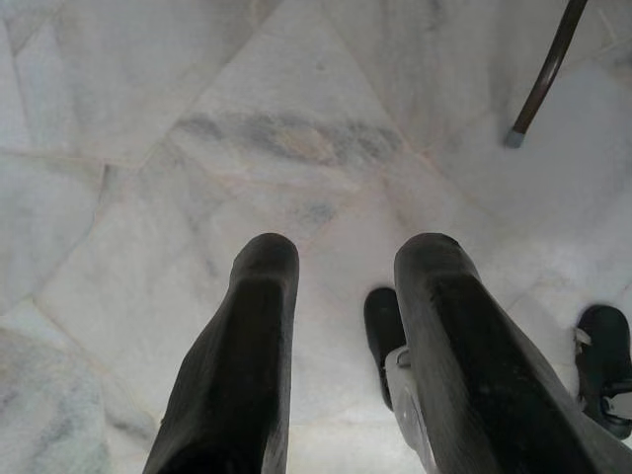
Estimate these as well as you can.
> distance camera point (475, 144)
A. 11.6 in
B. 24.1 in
B
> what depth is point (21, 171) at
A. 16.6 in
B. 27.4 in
B
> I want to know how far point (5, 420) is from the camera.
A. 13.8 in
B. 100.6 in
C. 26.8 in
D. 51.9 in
C
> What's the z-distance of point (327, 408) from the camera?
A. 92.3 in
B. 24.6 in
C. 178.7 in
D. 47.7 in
B
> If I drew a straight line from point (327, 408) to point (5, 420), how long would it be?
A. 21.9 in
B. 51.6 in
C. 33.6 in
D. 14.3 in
A
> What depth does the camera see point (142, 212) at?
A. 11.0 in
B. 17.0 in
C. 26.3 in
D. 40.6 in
C
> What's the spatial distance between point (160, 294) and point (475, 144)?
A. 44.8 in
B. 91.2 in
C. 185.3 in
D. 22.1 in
D
